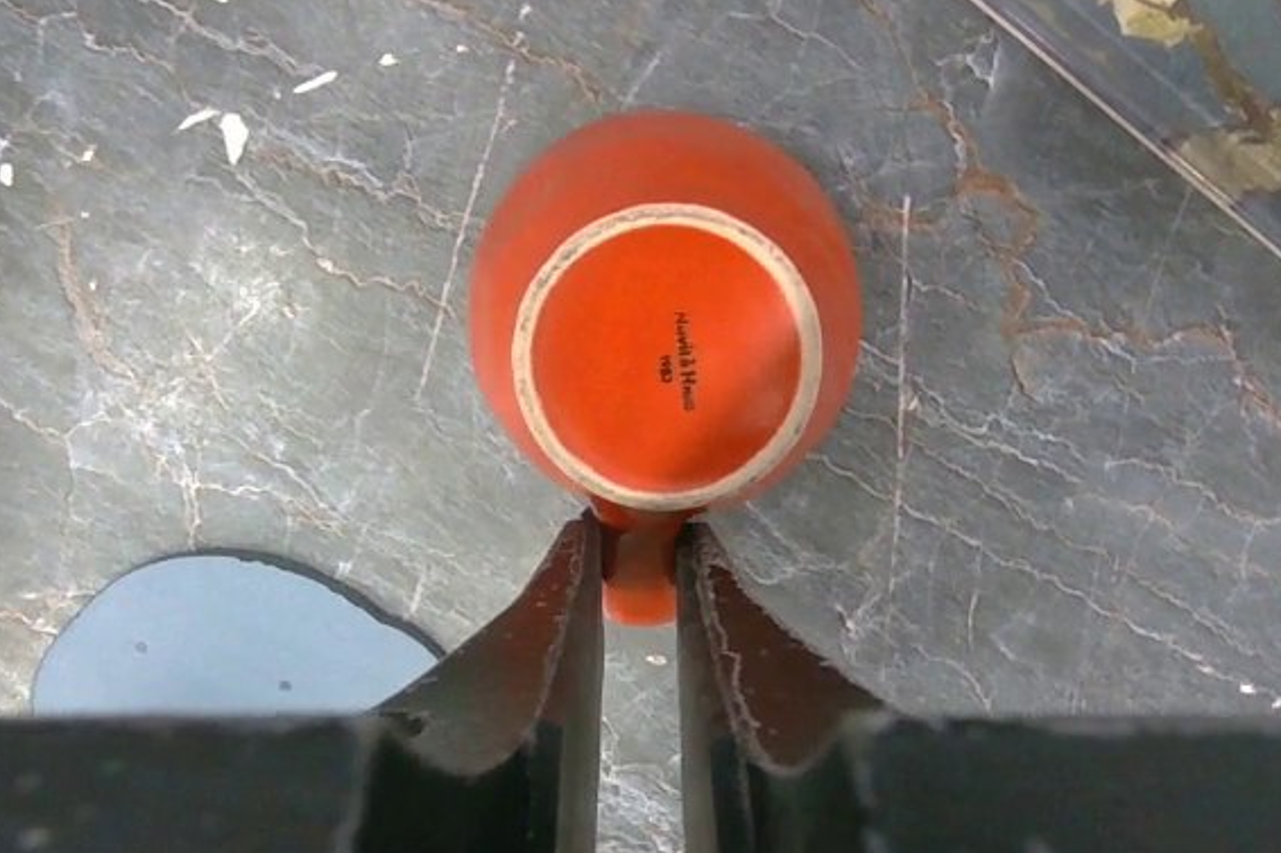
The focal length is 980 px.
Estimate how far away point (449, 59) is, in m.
0.164
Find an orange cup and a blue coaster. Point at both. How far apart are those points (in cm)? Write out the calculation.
Orange cup: at (666, 302), depth ≈ 11.6 cm
Blue coaster: at (220, 632), depth ≈ 19.2 cm
Gap across the image ≈ 10.3 cm
Depth gap = 19.2 - 11.6 = 7.6 cm
Total distance = √(gap across the image² + depth gap²) = √(10.3² + 7.6²) = 12.8 cm
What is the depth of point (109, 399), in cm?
18.2
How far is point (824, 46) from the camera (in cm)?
16.1
